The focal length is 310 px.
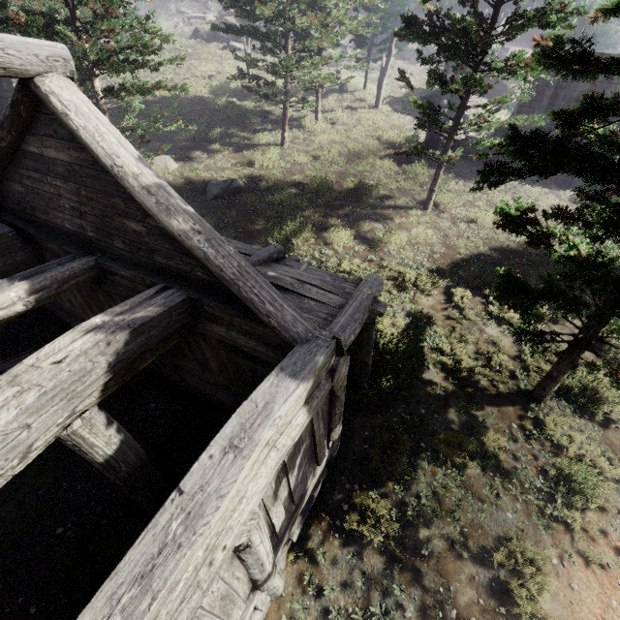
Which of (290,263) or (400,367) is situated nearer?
(290,263)

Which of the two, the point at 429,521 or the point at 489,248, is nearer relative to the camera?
the point at 429,521

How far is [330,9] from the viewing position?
1697 centimetres

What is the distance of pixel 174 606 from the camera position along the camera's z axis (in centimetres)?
226

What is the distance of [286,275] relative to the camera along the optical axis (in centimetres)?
576

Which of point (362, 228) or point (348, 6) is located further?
point (348, 6)

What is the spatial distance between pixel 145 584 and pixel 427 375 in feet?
25.4

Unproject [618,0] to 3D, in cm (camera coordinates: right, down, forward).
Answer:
(509, -510, 511)

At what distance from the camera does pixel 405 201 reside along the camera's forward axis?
1593 centimetres

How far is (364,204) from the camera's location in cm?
1538

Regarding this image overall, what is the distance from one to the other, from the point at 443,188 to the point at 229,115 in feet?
52.7

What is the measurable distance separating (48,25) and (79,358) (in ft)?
37.8

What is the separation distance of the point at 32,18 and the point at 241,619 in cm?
1398

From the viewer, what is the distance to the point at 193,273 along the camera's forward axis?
4.58 meters

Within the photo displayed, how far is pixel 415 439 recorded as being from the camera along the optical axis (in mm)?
6914

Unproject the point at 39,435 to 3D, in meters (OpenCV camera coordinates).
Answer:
(-2.84, 1.32, 3.25)

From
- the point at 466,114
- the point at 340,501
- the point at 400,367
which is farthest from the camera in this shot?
the point at 466,114

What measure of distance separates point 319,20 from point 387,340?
49.7ft

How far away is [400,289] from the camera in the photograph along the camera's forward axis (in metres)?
11.0

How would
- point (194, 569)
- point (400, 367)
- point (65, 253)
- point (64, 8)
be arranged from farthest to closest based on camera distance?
point (64, 8), point (400, 367), point (65, 253), point (194, 569)

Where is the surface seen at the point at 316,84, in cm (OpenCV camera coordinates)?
(42, -1501, 2066)

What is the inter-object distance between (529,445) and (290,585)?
618cm

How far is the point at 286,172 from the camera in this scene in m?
17.3
